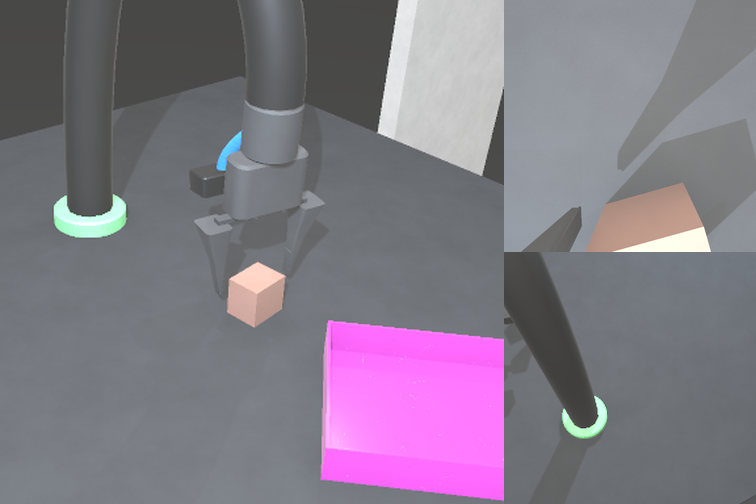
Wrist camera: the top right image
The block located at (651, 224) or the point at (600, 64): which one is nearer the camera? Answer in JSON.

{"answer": "block located at (651, 224)"}

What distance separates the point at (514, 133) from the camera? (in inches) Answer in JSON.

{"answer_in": 4.8}

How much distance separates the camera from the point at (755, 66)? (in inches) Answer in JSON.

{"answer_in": 4.3}

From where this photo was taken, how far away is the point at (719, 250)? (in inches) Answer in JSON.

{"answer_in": 4.7}

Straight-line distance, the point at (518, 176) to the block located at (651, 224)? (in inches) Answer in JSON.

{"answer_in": 3.3}

